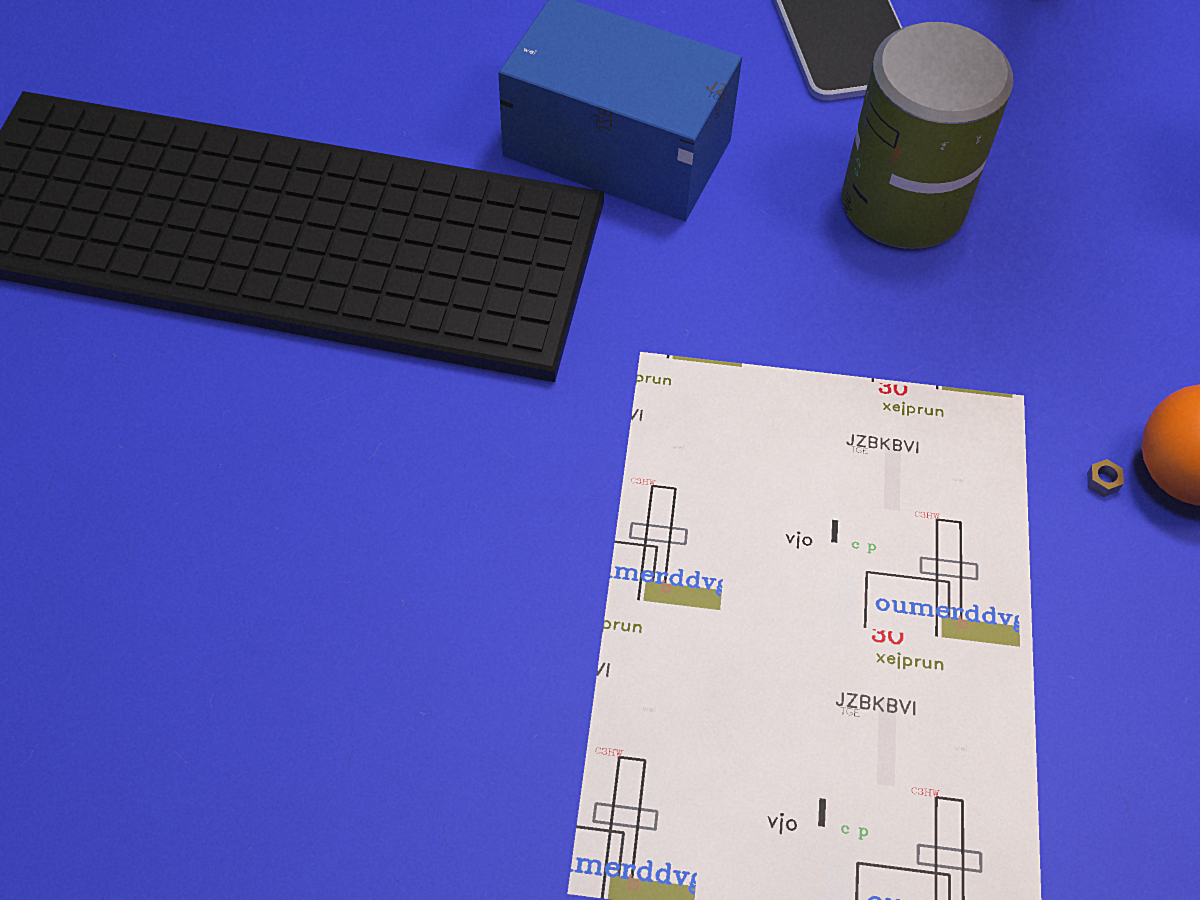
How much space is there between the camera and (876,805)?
669mm

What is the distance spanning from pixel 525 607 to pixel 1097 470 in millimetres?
306

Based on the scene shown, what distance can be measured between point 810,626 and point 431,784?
199 mm

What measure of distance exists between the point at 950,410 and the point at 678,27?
0.323m

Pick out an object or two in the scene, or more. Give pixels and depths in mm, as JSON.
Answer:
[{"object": "box", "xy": [618, 106], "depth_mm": 801}, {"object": "keyboard", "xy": [293, 234], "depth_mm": 815}]

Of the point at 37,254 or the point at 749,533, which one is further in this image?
the point at 37,254

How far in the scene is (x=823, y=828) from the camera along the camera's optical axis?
663 millimetres

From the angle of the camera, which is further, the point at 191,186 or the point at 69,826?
the point at 191,186

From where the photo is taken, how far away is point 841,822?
0.664m

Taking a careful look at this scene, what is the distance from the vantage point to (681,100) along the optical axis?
80.4 centimetres

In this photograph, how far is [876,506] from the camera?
75.1 cm

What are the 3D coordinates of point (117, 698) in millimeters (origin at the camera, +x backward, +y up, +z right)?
(-688, -118, -229)

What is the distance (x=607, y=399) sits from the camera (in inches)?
30.81

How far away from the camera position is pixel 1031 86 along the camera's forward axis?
2.993 feet

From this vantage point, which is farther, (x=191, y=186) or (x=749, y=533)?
(x=191, y=186)

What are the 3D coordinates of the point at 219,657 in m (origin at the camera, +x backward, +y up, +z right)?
(-0.700, -0.100, -0.183)

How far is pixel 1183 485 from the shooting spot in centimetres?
72.6

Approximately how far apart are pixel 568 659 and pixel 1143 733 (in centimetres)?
27.6
